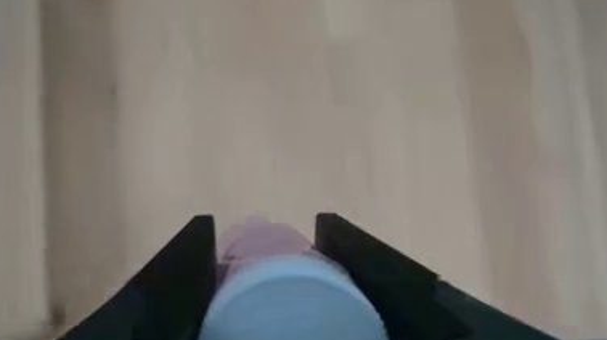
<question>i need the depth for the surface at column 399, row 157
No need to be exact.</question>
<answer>14 inches</answer>
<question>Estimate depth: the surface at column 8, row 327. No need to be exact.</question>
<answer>10 inches</answer>
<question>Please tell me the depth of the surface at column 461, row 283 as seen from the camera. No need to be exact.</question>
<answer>14 inches</answer>
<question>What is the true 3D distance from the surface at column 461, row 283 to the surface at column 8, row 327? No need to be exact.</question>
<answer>11 inches</answer>
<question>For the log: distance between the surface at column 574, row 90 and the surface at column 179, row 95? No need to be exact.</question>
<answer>11 inches</answer>
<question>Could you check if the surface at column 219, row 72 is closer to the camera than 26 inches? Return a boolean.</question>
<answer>True</answer>
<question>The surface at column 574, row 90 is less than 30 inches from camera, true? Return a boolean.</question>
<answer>True</answer>
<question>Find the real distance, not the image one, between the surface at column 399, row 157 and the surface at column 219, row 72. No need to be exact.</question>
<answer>5 inches</answer>
